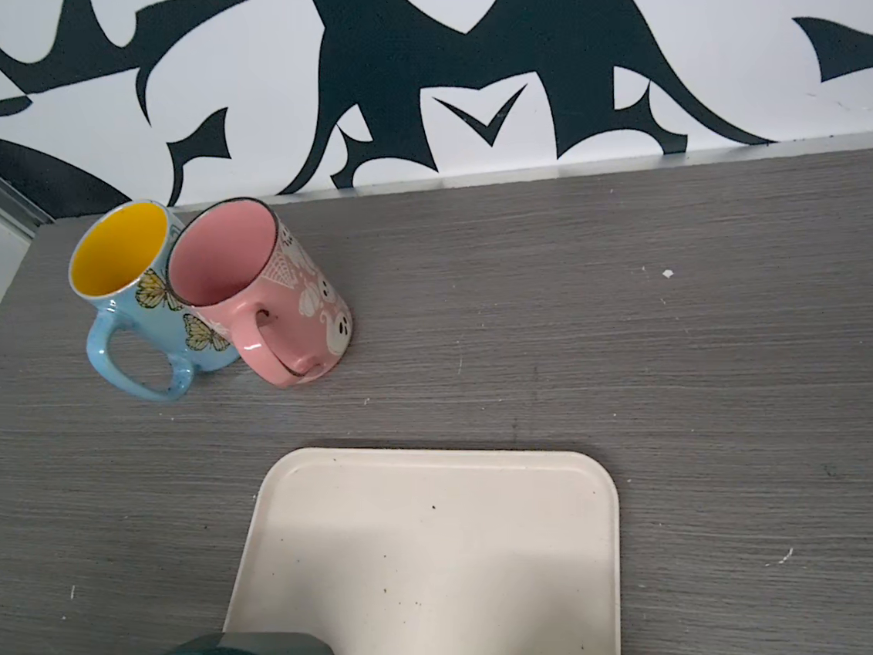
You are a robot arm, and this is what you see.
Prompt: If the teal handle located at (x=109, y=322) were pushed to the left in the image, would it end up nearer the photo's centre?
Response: no

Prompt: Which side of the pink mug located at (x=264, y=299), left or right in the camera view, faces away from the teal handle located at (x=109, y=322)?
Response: right

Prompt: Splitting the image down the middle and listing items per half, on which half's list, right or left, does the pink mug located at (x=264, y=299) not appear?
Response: right

